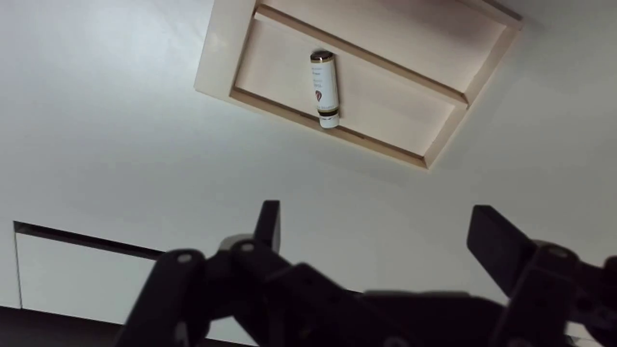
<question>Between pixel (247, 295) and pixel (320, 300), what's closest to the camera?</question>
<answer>Closer: pixel (320, 300)</answer>
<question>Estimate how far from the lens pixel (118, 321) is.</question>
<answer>It's 0.427 m away.</answer>
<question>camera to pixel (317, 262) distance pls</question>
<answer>About 0.390 m from the camera.</answer>
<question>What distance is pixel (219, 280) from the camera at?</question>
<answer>0.111 m from the camera.</answer>
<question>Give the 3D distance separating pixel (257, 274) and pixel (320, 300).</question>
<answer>Roughly 0.024 m in a straight line.</answer>
